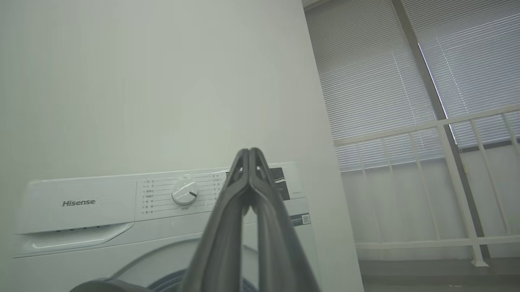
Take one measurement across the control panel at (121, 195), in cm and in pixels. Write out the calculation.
Real size ≈ 9.5 cm
Edge pixels: (120, 175), (124, 223)
Size in pixels = √((124 − 120)² + (223 − 175)²) = 48 px
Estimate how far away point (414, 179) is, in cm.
165.1
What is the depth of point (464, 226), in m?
1.443
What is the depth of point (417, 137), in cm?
167.4
